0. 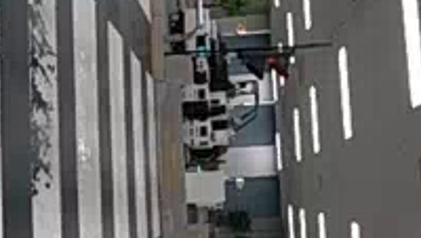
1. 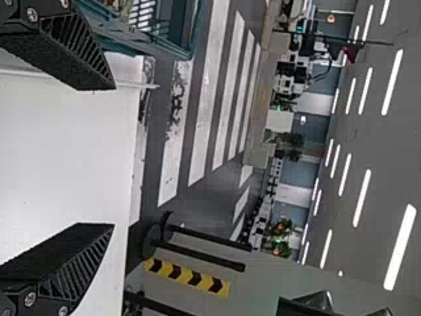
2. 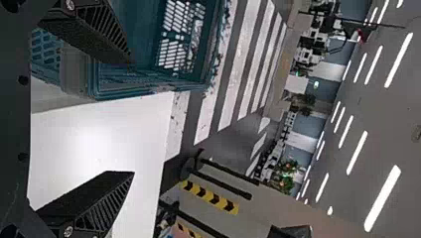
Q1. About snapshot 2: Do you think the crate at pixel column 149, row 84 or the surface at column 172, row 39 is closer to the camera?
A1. the crate at pixel column 149, row 84

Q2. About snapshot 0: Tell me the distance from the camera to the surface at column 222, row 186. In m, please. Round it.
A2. 9.0 m

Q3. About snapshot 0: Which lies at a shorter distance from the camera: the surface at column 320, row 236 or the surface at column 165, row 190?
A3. the surface at column 165, row 190

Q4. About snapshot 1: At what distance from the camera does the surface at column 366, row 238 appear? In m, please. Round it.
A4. 5.1 m

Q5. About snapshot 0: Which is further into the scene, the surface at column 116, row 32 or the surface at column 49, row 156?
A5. the surface at column 116, row 32

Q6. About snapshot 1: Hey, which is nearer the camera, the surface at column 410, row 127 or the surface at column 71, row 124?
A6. the surface at column 71, row 124

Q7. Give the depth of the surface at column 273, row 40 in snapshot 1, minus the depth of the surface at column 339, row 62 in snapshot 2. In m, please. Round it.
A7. -6.3 m

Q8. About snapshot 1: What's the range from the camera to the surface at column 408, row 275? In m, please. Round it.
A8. 3.3 m

